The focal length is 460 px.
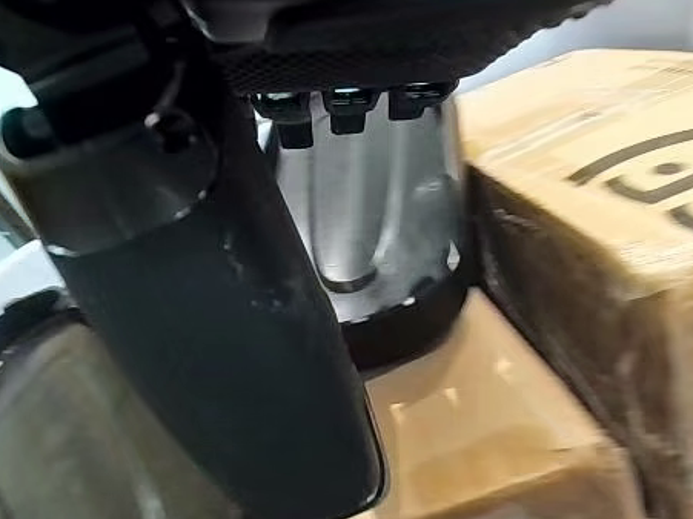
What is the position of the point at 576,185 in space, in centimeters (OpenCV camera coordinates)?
(9.7, -3.2, 21.0)

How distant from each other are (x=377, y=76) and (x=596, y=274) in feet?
0.424

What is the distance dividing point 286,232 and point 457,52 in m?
0.037

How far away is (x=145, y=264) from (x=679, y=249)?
16.4 cm

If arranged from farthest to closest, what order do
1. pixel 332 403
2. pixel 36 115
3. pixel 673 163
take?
pixel 673 163, pixel 332 403, pixel 36 115

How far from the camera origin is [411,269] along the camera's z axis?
215mm

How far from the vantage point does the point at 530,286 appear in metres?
0.220

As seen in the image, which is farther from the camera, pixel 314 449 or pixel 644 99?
pixel 644 99

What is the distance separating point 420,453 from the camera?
17.9cm

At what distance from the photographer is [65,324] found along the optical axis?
28.7 centimetres

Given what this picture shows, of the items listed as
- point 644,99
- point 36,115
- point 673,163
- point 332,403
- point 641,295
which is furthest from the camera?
point 644,99

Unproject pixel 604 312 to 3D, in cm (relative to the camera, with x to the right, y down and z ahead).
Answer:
(8.8, 1.8, 17.1)

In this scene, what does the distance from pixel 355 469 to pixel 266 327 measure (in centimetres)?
3.8

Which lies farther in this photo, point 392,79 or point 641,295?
point 641,295

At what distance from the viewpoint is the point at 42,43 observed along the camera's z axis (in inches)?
1.98

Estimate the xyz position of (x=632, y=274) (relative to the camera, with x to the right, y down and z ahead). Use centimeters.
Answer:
(9.0, 0.4, 16.0)

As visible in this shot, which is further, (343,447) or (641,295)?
(641,295)

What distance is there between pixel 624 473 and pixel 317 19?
0.576 feet

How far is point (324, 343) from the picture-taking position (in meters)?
0.075

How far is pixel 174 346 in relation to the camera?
0.063 metres

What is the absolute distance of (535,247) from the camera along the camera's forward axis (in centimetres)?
20.8

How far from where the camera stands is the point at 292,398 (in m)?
0.074
